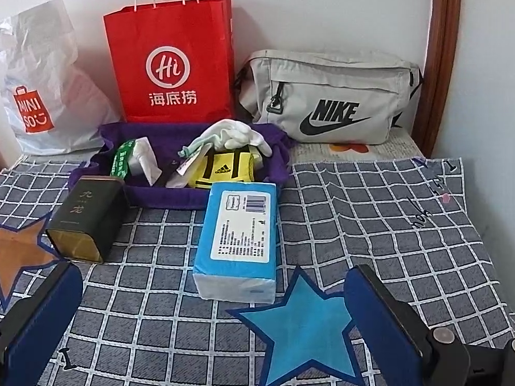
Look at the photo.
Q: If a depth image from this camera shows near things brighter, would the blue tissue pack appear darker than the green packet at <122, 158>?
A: No
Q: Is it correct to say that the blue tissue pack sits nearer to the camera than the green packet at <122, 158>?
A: Yes
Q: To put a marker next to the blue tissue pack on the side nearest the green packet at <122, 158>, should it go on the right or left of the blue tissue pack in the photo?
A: Left
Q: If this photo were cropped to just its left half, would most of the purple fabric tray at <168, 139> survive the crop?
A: Yes
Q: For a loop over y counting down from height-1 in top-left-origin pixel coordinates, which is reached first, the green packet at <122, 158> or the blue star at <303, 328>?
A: The blue star
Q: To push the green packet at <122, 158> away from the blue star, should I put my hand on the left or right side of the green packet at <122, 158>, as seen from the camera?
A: Right
